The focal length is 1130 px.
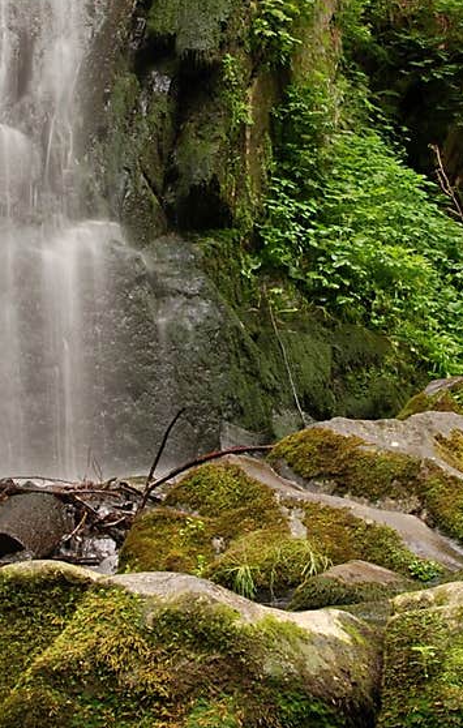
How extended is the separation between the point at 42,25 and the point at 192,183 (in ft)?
6.81

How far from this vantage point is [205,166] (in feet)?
34.8

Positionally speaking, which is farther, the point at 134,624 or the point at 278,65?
the point at 278,65

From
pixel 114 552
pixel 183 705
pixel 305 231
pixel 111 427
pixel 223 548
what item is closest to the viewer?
pixel 183 705

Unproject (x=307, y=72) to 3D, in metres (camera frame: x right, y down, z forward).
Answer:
(0.81, -3.13, 12.04)

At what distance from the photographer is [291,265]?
10996 millimetres

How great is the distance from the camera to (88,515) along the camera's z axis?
7.04m

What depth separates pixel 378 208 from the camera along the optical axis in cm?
1162

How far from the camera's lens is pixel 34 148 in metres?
10.2

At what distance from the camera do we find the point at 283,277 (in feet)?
36.1

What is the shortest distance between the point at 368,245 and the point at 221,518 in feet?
19.0

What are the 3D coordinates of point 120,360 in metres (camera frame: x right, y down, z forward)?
(-0.95, -0.03, 9.65)

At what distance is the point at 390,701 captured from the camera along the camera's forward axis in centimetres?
313

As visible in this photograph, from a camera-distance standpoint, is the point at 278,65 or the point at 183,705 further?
the point at 278,65

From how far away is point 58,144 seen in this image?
10.3 meters

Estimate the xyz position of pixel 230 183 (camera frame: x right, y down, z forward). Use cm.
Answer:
(-1, -173, 1073)

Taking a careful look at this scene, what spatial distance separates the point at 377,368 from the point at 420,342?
1.88 feet

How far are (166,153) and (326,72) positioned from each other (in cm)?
269

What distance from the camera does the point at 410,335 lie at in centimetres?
1107

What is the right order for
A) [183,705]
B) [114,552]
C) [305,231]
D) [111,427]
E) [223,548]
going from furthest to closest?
[305,231]
[111,427]
[114,552]
[223,548]
[183,705]

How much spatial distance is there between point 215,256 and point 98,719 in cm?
769

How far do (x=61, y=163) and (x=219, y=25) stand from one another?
213cm

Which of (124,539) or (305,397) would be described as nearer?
(124,539)
